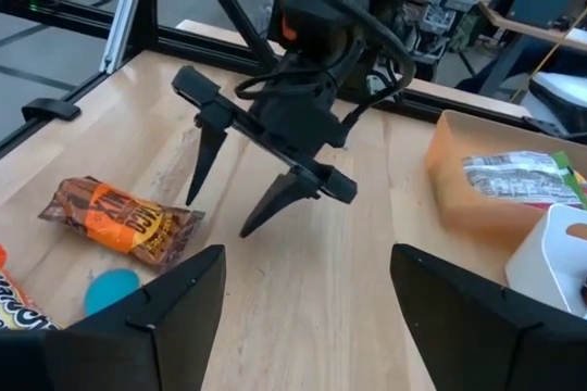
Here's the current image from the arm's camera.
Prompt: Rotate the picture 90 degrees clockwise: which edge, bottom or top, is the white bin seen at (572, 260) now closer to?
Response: bottom

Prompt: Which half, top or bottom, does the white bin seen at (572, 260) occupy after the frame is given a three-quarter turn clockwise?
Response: top

